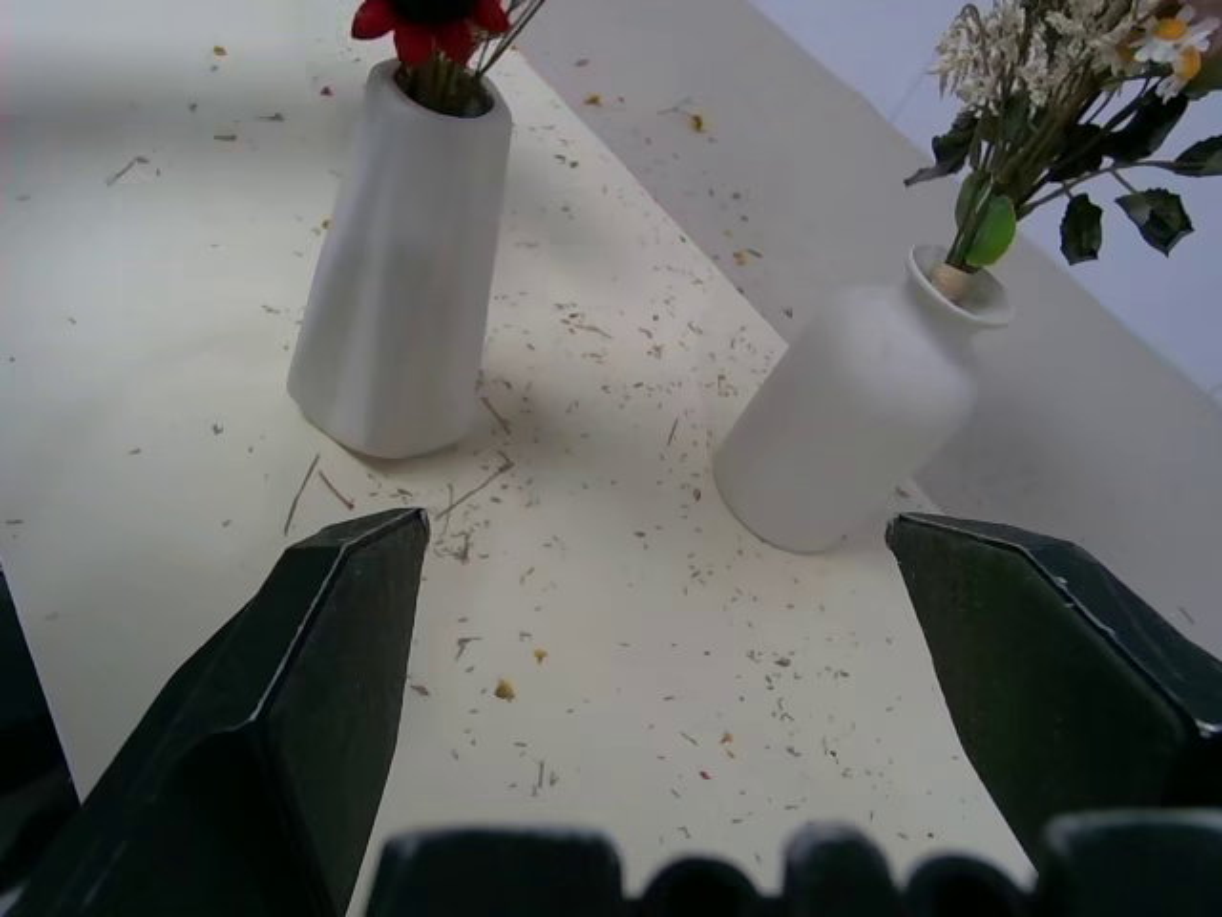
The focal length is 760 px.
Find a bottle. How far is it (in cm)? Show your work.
Position in the image: (850, 423)
Endpoints: (791, 346), (938, 451)
Size in pixels = sqrt((938 - 791)^2 + (451 - 346)^2) = 181 px
True size ≈ 7.5 cm
Distance = focal length * true size / size in pixels = 760 * 7.5 / 181 = 31.5 cm
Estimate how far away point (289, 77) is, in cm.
45.8
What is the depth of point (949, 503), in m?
0.437
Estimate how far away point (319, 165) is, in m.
0.417
